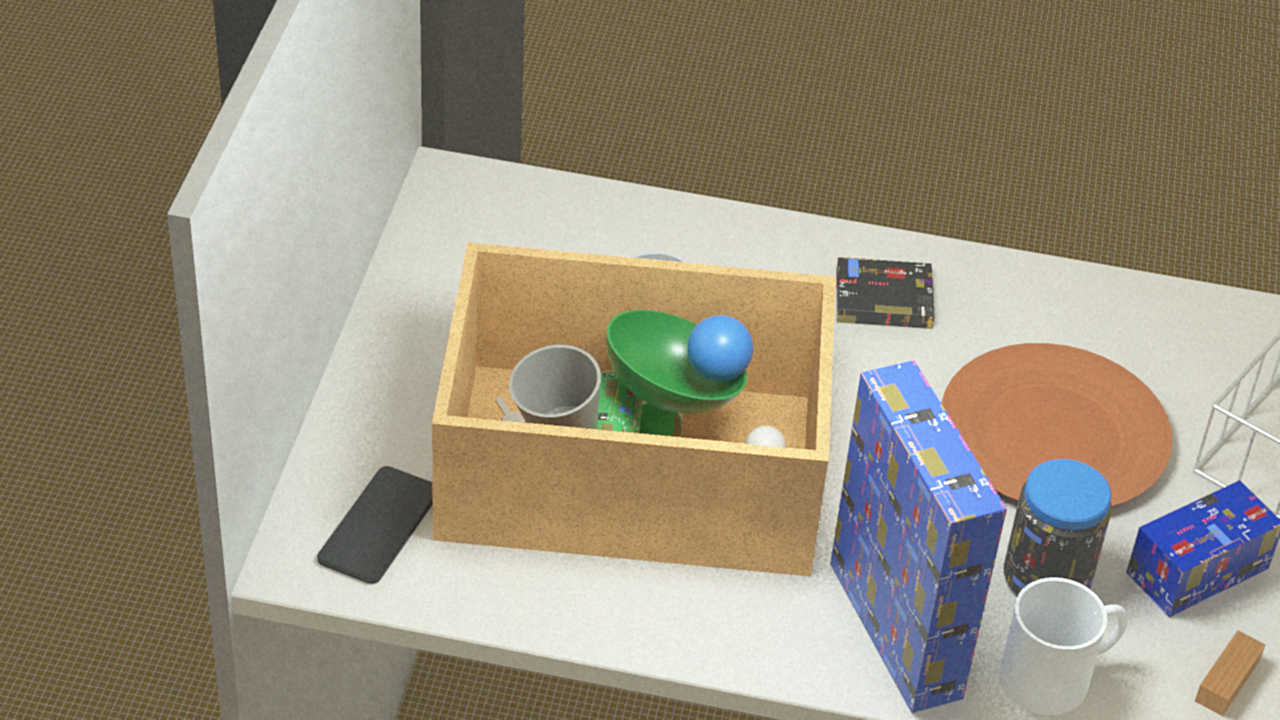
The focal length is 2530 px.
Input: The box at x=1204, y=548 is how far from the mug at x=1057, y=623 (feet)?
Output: 0.6
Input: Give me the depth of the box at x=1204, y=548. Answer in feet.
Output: 8.2
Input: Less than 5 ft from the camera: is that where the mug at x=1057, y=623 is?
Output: no
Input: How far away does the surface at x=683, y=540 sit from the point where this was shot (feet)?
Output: 8.2
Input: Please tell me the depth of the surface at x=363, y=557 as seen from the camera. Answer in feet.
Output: 8.2
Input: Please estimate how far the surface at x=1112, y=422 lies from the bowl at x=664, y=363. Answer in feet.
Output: 1.6
